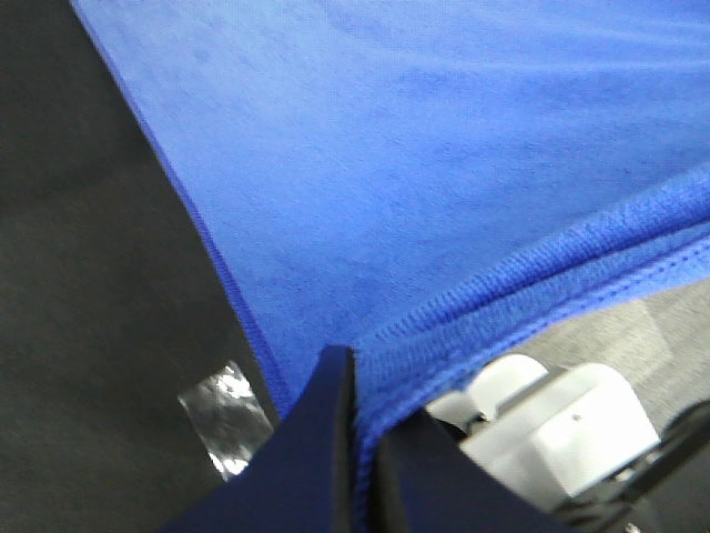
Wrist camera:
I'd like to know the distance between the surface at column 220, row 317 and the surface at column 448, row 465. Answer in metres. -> 0.343 m
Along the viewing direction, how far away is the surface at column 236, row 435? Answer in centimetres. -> 38.9 cm
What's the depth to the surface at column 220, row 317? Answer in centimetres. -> 39.9 cm
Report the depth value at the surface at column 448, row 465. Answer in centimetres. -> 7.4 cm
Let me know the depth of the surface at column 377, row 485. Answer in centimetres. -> 7.5 cm
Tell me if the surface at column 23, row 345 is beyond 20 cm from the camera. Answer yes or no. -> Yes
